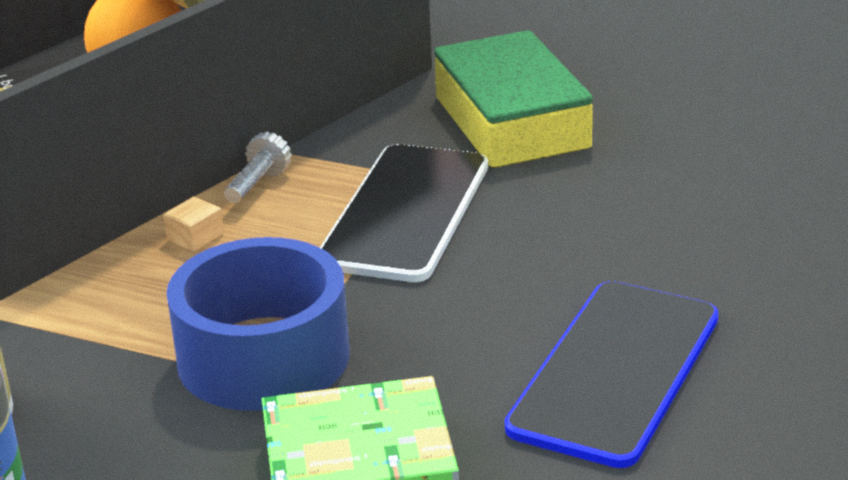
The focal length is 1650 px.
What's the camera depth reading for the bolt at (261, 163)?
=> 1048 millimetres
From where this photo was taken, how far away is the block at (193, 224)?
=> 988 millimetres
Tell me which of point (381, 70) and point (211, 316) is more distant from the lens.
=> Point (381, 70)
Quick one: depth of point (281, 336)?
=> 842 millimetres
